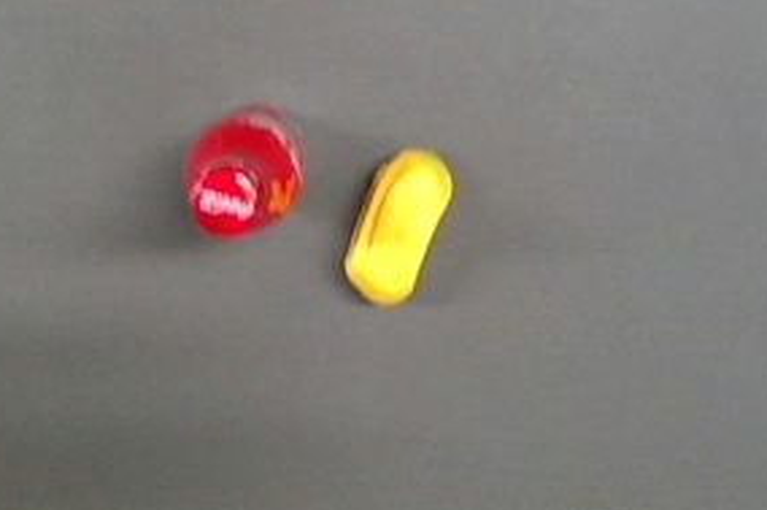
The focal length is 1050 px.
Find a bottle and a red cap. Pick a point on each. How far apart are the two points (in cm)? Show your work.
Bottle: at (244, 157), depth ≈ 42.0 cm
Red cap: at (228, 209), depth ≈ 39.3 cm
Difference across the image ≈ 2.0 cm
Depth difference = 42.0 - 39.3 = 2.7 cm
Total distance = √(difference across the image² + depth difference²) = √(2.0² + 2.7²) = 3.4 cm
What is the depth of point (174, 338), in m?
0.59
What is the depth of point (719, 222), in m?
0.58
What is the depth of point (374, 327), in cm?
58.9
